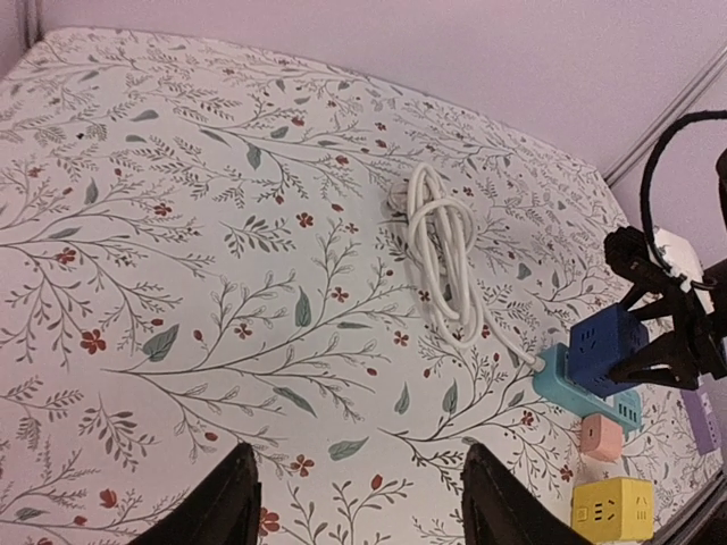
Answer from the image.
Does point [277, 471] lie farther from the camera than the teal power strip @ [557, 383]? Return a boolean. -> False
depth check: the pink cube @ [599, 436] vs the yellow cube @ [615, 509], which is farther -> pink cube
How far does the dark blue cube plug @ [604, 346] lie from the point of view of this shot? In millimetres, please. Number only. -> 279
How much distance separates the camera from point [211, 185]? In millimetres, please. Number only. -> 329
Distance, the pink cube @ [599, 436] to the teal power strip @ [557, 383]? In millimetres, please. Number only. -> 79
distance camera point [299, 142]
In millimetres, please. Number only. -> 406
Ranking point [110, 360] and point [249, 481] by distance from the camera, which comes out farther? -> point [110, 360]
